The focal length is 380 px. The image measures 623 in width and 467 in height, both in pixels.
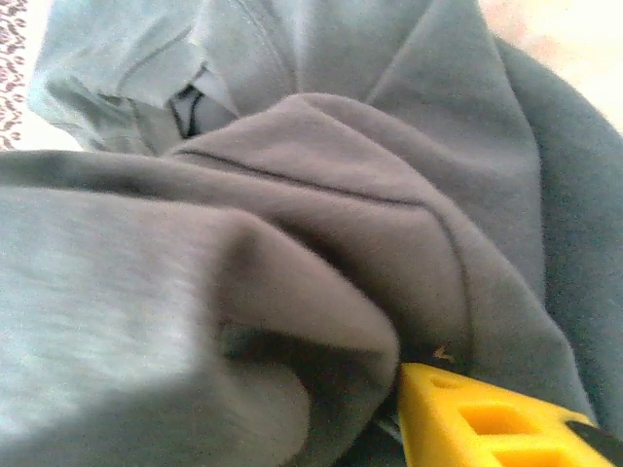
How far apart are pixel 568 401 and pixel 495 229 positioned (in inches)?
1.76

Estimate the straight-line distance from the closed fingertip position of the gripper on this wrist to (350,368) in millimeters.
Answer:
21

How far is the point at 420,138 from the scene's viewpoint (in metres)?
0.108

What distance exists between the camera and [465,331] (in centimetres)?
8.7

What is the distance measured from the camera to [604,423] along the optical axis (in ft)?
0.315

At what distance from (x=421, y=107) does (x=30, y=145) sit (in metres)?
0.682

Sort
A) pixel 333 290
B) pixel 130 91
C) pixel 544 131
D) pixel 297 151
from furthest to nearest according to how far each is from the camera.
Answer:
pixel 130 91, pixel 544 131, pixel 297 151, pixel 333 290

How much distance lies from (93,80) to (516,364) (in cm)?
25.2

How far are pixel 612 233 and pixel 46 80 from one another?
0.969ft

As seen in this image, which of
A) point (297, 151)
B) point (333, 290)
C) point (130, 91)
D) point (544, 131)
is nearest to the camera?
point (333, 290)

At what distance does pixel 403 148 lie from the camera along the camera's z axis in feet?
0.348

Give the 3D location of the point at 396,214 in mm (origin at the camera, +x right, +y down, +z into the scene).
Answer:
(18, -5, 82)

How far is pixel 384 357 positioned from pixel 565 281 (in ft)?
0.212

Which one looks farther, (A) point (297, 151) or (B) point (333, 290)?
(A) point (297, 151)

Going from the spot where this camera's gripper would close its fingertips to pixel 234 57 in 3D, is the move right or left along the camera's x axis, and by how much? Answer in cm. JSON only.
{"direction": "left", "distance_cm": 3.2}

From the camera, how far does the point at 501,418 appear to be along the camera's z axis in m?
0.069

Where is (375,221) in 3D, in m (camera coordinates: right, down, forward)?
(0.013, -0.003, 0.080)

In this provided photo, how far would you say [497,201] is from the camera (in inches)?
4.16

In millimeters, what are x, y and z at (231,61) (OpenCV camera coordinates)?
(-33, -71, 154)

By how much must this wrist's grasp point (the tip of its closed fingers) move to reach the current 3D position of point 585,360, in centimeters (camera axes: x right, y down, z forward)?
(7.2, -0.3, 0.7)

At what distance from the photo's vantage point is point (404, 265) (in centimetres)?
8.1

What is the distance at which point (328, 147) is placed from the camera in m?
0.093

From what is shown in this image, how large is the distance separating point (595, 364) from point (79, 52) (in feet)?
0.966

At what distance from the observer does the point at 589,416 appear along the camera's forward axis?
3.48 inches

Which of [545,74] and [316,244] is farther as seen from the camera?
[545,74]

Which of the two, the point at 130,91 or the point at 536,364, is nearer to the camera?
the point at 536,364

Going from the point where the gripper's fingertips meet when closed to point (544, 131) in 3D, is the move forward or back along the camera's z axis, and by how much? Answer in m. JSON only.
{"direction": "forward", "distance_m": 0.019}
